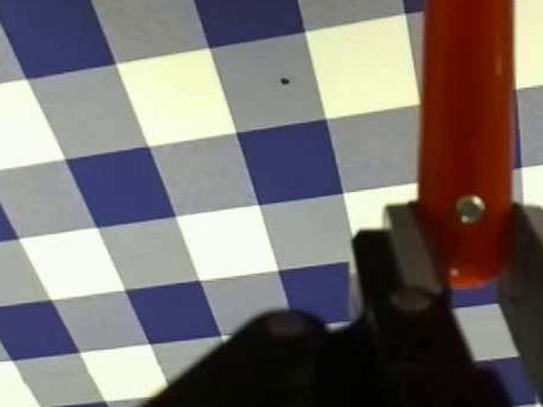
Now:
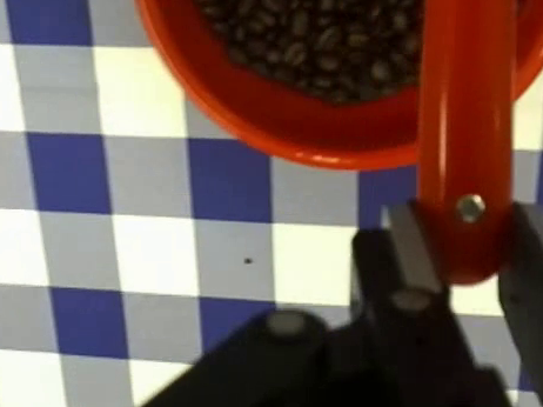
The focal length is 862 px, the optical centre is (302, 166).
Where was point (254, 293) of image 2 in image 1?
[300, 117]
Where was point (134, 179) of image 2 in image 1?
[130, 17]
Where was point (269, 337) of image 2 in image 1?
on the gripper
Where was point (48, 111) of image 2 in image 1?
out of view
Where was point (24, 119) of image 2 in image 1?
out of view
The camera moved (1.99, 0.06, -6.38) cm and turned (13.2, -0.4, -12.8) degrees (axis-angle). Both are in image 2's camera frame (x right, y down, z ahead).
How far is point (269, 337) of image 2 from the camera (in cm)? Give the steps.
Same point in image 1: it moves with the camera, so can't triangulate
Depth ≈ 11.8 cm
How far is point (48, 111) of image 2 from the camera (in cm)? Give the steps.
Same point in image 1: out of view, so can't triangulate
Depth ≈ 41.3 cm
